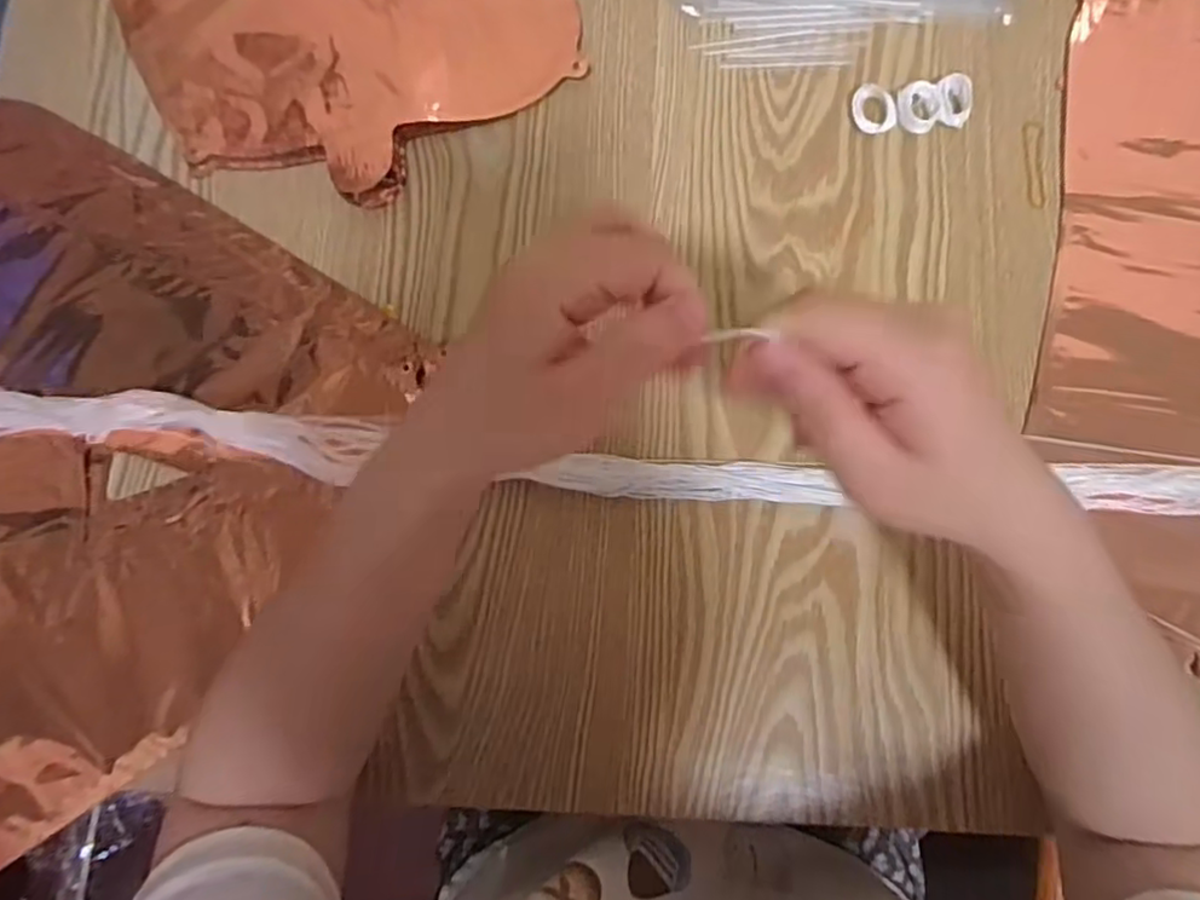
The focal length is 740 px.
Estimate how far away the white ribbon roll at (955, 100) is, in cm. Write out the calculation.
Endpoints: (954, 72), (957, 128)
Physical span ≈ 3.3 cm
Span in the image = sqrt((957 - 954)^2 + (128 - 72)^2) = 56 px
Depth = focal length * physical span / span in the image = 740 * 3.3 / 56 = 43.6 cm
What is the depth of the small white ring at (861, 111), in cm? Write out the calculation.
Endpoints: (873, 84), (873, 135)
Physical span ≈ 3.0 cm
Span in the image = 135 - 84 = 51 px
Depth = focal length * physical span / span in the image = 740 * 3.0 / 51 = 43.5 cm
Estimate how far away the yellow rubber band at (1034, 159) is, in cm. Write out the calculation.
Endpoints: (1032, 122), (1036, 208)
Physical span ≈ 5.0 cm
Span in the image = sqrt((1036 - 1032)^2 + (208 - 122)^2) = 86 px
Depth = focal length * physical span / span in the image = 740 * 5.0 / 86 = 43.0 cm
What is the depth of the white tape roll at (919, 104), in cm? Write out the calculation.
Endpoints: (918, 80), (918, 135)
Physical span ≈ 3.2 cm
Span in the image = 135 - 80 = 55 px
Depth = focal length * physical span / span in the image = 740 * 3.2 / 55 = 43.1 cm
